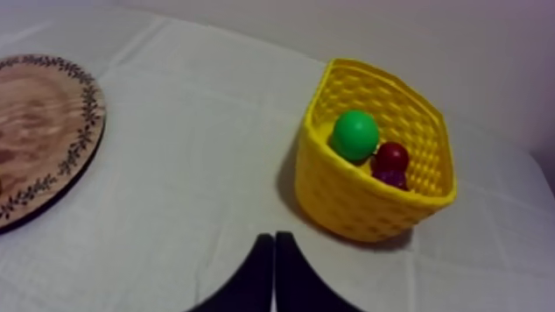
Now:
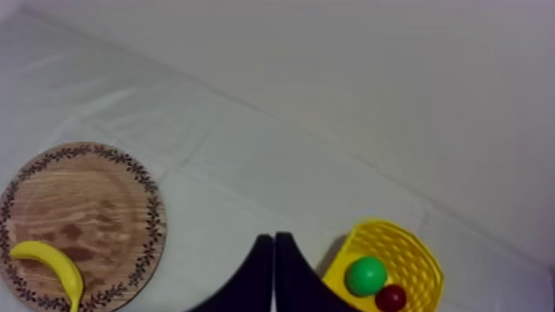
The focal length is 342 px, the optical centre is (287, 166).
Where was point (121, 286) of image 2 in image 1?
[48, 177]
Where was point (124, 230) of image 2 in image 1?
[55, 123]
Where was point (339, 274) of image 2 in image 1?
[322, 143]
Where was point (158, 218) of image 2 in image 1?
[95, 103]
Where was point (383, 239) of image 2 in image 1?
[360, 90]
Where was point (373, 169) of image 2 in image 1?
[326, 62]
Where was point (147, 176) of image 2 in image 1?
[82, 71]
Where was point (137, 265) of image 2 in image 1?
[70, 151]
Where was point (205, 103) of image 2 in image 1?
[140, 19]
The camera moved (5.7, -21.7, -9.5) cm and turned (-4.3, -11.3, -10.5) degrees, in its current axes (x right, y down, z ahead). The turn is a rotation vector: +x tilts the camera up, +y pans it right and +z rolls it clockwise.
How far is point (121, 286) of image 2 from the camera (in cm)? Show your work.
In image 1: (48, 177)
Lens distortion: too large to triangulate
Depth ≈ 41.5 cm
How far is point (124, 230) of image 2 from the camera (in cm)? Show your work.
In image 1: (55, 123)
Lens distortion: too large to triangulate
Depth ≈ 46.6 cm
